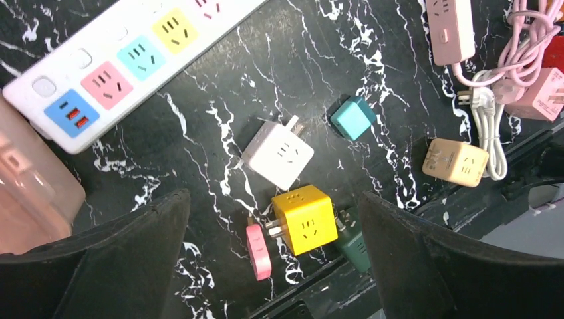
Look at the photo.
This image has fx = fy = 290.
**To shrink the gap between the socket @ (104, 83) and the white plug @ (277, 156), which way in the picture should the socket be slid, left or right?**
Right

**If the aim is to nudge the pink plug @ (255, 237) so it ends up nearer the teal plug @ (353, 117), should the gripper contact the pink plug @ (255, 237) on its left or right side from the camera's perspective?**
Left

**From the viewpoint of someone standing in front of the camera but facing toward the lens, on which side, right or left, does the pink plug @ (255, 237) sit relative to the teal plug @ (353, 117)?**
Right

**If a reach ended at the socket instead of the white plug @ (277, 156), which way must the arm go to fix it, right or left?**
Right

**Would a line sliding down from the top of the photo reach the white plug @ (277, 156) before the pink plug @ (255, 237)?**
Yes

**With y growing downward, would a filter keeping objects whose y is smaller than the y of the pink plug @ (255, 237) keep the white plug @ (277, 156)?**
Yes

